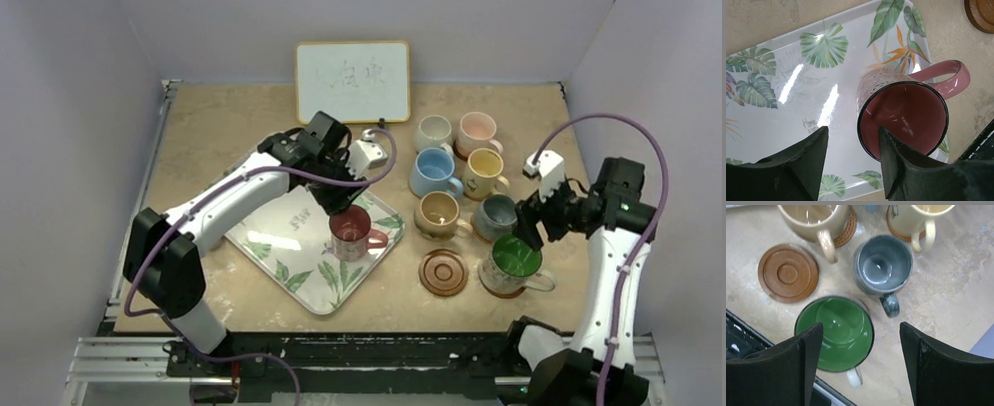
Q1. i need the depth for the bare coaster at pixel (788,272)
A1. about 30.6 cm

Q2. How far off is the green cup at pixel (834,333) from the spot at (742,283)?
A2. about 20.0 cm

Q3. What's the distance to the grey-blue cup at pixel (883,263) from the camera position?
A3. about 30.6 cm

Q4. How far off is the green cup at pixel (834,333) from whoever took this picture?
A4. about 31.5 cm

